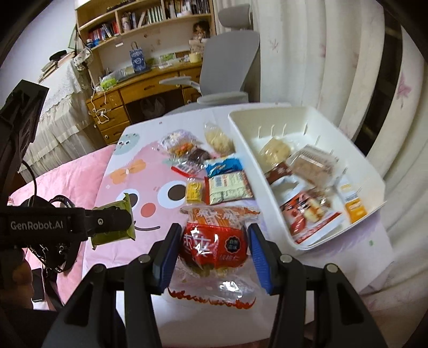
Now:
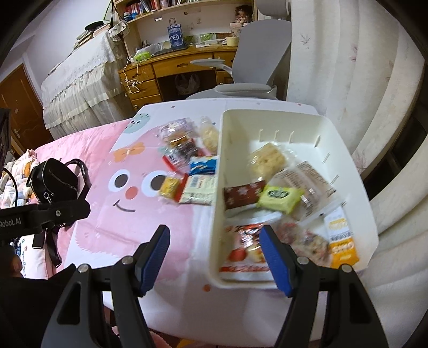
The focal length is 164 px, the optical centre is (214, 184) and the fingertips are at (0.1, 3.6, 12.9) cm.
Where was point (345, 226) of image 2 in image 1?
[351, 190]
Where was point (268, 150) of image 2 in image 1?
[276, 143]
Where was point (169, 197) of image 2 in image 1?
[198, 201]
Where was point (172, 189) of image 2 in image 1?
[200, 193]
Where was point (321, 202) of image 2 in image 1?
[333, 169]
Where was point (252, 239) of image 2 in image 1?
[303, 208]
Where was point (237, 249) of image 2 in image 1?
[295, 222]
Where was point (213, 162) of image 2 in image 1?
[229, 161]
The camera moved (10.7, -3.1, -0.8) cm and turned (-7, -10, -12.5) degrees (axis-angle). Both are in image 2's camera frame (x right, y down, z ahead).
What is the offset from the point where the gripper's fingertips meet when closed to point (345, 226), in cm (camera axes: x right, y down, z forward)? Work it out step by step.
In image 1: (351, 190)
Lens distortion: too large to triangulate
Estimated depth ~ 20.7 cm
Right of the camera ~ 22.4 cm
Down from the camera ~ 7.1 cm
From the fingertips = (right, down, depth) - fingertips = (22.4, 7.1, 20.7) - (0.1, 3.6, 12.9) = (22.3, 3.5, 7.8) cm
Would the fingertips close on that exact spot? no
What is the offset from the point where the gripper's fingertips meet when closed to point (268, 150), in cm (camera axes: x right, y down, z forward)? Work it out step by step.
In image 1: (276, 143)
Lens distortion: small
Corrected for the turn = (276, 143) rotated by (7, 10, 12.5) degrees = (325, 136)
Disparity in x = 325 - 268 = 57 px
Pixels from centre = 325 - 214 = 111 px
Depth = (focal length * move right - pixels from centre * move ahead) / disparity = (164 * 10.7 - 111 * (-0.8)) / 57 = (1754.8 - (-88.8)) / 57 = 1843.6 / 57 = 32.3 cm
Right of the camera ~ 11.3 cm
Down from the camera ~ -7.0 cm
From the fingertips = (right, down, depth) - fingertips = (11.3, -7.0, 32.3) - (0.1, 3.6, 12.9) = (11.2, -10.6, 19.4) cm
Would the fingertips close on that exact spot? no
